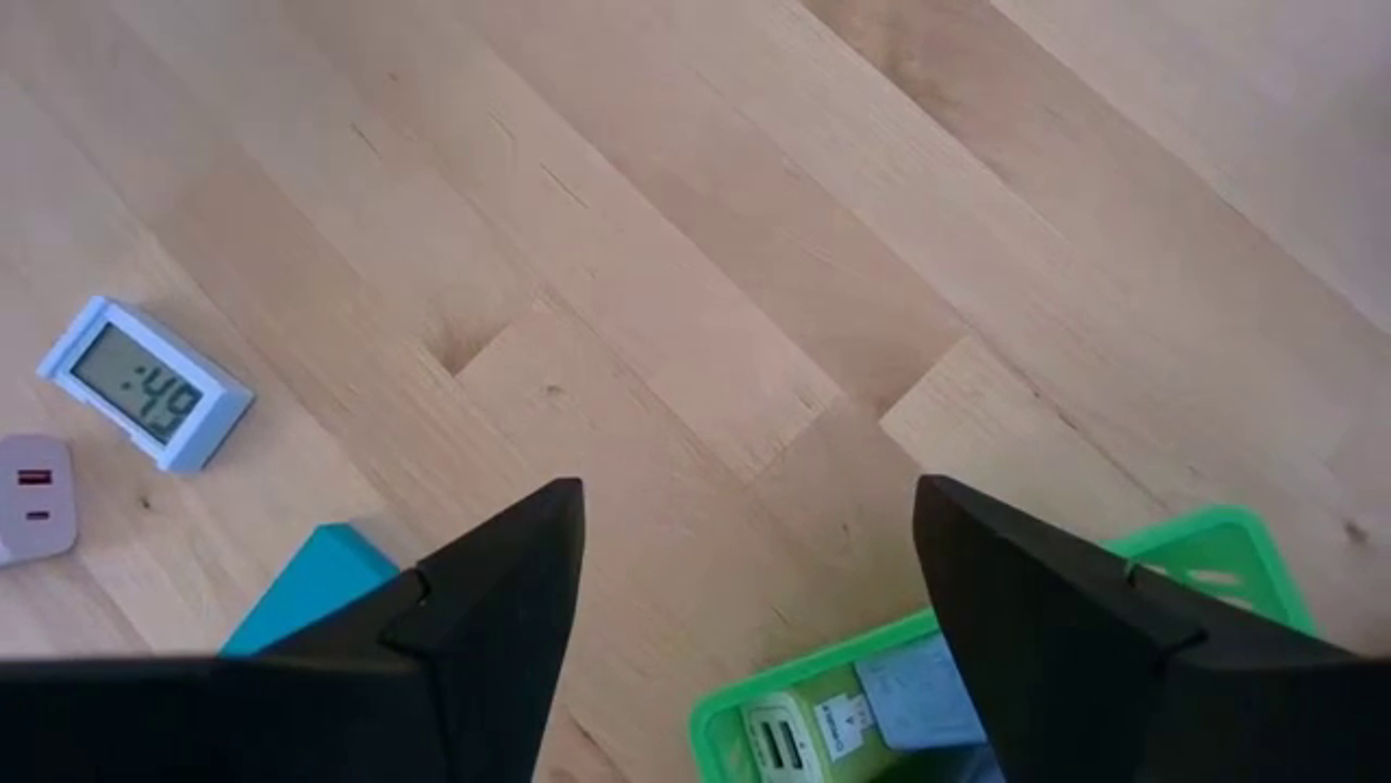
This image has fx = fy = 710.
Measured from the camera, what are the coordinates of the small white clock along x right, y up, z forward? Please use centimeters. (-20.2, 1.0, 24.6)
